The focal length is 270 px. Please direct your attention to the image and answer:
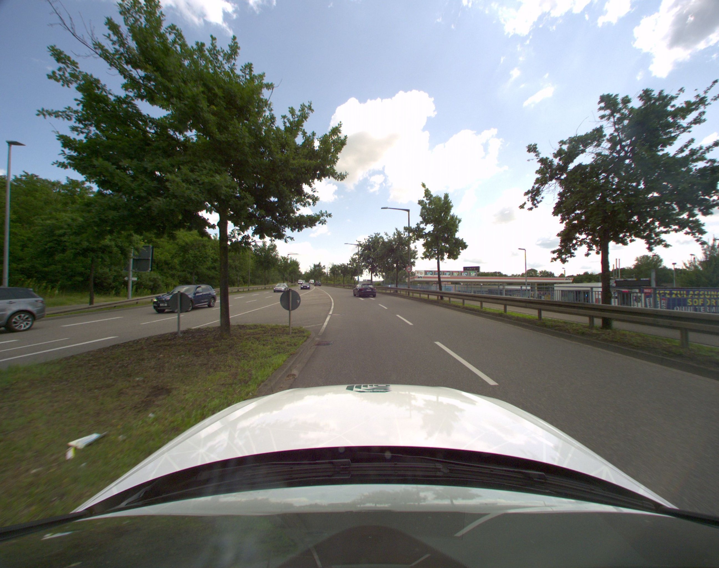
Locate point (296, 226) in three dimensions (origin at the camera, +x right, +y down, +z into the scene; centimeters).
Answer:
(-215, -176, 854)

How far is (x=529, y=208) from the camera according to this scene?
827cm

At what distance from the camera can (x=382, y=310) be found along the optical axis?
15237 mm

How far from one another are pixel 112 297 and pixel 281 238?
27224 millimetres

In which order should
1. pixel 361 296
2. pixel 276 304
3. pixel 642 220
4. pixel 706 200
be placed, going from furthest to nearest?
pixel 361 296, pixel 276 304, pixel 642 220, pixel 706 200

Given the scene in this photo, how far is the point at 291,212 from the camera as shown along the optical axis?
754 cm

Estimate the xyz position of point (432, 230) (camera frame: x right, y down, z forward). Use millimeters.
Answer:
(5038, -3828, 20039)

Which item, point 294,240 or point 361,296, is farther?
point 361,296

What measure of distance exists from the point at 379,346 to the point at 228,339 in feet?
12.8

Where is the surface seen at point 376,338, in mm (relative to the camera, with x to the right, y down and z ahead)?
(349, 1591, 7766)

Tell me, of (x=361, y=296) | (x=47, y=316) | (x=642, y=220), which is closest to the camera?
(x=642, y=220)

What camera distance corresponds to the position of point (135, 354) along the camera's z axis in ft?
19.5

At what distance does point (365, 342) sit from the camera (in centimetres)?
732

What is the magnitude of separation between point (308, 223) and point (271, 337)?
3.69m

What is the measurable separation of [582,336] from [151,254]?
92.5 ft

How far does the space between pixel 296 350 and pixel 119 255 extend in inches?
870

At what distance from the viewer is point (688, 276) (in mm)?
22223

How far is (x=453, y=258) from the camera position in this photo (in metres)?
19.0

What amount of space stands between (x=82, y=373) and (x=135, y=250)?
18.8 meters

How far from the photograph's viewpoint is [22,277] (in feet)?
69.1

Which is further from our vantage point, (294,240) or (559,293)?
(559,293)

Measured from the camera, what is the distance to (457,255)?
62.6 feet
